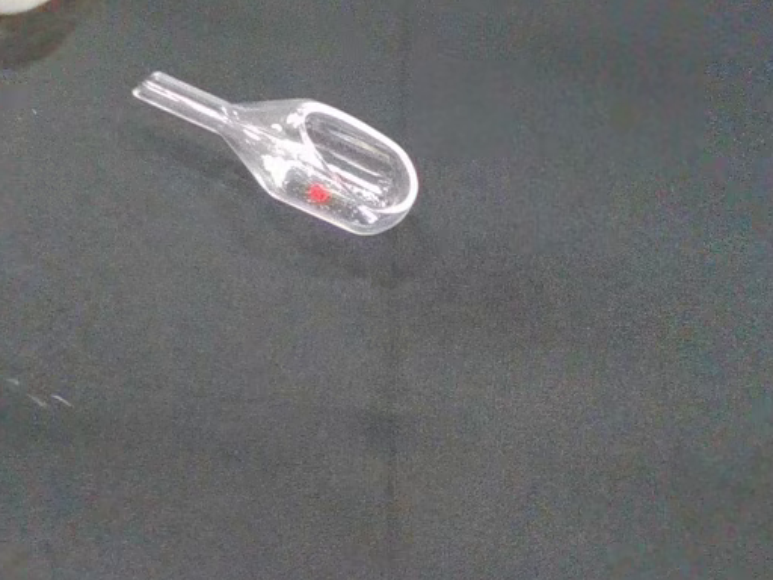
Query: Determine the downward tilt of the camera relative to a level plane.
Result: 50 degrees.
